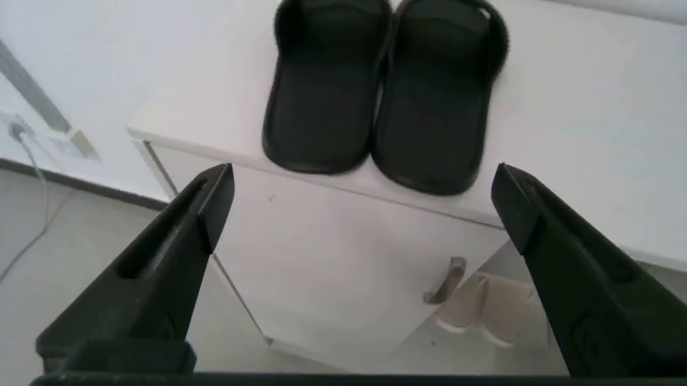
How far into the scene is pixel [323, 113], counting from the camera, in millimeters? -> 300
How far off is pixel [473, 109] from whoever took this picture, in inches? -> 11.7
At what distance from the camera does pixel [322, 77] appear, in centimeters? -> 31.5
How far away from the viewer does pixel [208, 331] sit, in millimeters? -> 988
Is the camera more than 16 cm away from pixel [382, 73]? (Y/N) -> Y.
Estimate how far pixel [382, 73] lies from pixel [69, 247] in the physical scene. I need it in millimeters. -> 1244
